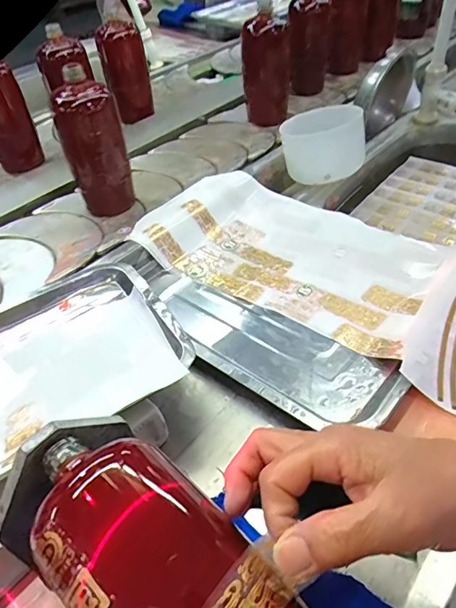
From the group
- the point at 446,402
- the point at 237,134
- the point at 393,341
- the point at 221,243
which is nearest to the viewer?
the point at 446,402

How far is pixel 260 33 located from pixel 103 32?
0.974 feet

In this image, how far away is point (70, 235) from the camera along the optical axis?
626 mm

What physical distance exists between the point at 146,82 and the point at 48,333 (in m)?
0.64

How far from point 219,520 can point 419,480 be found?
0.339 feet

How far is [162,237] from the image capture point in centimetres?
58.6

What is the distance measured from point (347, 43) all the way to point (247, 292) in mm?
757

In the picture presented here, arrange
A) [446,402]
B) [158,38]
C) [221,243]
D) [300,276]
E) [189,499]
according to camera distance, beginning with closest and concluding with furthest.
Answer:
[189,499], [446,402], [300,276], [221,243], [158,38]

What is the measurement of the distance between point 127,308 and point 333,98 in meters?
0.74

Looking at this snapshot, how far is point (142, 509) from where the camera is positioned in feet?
0.75

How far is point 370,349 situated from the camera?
438mm

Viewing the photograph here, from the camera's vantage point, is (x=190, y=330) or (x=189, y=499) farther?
(x=190, y=330)

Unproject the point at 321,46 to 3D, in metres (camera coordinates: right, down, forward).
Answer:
(0.193, -0.535, 0.920)

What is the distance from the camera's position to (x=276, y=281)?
0.54 m

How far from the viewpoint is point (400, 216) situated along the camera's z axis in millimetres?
713

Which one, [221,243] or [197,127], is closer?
[221,243]

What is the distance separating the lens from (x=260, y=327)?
0.49 meters

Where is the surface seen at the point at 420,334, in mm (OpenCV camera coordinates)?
(187, 30, 429)

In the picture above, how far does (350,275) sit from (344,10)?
2.425ft

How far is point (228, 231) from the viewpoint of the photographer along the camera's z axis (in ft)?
2.04

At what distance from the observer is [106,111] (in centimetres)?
56.9

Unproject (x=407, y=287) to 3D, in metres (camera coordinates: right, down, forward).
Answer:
(0.198, -0.018, 0.489)

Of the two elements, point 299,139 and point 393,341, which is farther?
point 299,139
